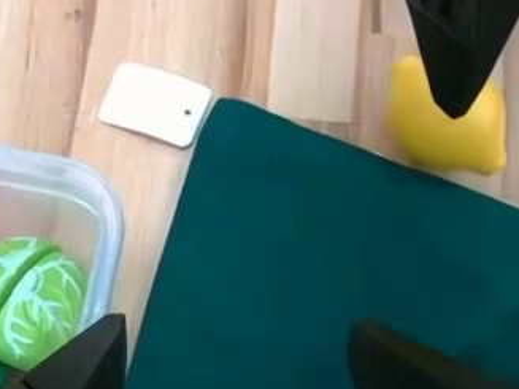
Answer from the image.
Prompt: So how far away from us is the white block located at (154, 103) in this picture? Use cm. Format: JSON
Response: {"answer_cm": 26}

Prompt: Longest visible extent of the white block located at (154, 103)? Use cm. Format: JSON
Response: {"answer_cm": 5}

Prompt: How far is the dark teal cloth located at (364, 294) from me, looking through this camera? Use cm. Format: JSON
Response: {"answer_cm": 23}

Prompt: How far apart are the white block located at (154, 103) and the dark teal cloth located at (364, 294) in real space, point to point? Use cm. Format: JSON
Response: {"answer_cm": 14}

